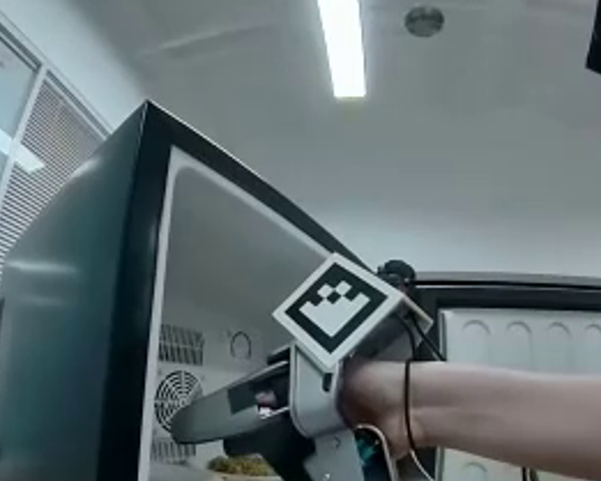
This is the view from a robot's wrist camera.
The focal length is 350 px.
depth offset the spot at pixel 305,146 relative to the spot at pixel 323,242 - 292.6cm
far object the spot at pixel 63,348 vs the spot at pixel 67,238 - the spot at pixel 67,238
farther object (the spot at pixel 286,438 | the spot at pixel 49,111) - the spot at pixel 49,111
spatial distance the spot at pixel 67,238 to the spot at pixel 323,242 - 22.4cm
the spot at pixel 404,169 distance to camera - 303.5cm
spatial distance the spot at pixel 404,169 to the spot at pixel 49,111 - 256.1cm
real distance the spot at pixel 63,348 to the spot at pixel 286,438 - 16.6cm
